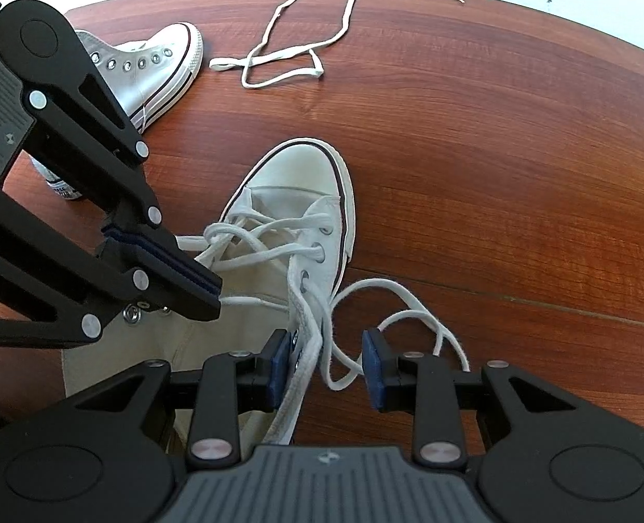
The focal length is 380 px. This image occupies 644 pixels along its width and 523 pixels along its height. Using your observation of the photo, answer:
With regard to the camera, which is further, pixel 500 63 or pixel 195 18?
pixel 195 18

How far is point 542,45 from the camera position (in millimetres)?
380

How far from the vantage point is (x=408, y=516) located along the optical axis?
0.04 meters

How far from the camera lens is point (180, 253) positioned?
148 millimetres

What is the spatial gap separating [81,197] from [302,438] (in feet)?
0.93

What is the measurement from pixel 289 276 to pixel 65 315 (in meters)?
0.10

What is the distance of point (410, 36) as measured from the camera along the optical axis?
1.277 feet

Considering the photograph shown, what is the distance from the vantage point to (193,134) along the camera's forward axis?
334 mm

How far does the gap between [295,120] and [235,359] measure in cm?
27.5

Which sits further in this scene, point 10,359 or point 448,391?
point 10,359

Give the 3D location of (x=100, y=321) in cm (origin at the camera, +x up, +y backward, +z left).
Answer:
(-1.9, -10.5, 6.8)

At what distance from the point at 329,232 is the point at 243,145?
0.567 feet

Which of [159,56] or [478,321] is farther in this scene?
[159,56]

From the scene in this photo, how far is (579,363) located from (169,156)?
0.37 meters

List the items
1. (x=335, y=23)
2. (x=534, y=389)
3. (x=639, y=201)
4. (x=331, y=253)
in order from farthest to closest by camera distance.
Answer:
(x=335, y=23)
(x=639, y=201)
(x=331, y=253)
(x=534, y=389)

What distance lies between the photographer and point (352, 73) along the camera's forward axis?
1.177 feet

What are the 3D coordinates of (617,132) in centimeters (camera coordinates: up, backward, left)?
(13.4, -30.8, -31.5)

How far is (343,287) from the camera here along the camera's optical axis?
25.4 cm

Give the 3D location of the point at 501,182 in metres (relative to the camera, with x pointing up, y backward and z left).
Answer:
(0.062, -0.285, -0.144)

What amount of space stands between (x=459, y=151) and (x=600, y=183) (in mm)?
140

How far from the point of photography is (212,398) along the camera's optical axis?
76 millimetres

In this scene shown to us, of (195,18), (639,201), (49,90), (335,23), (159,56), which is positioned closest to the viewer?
(49,90)

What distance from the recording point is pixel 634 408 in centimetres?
19.4
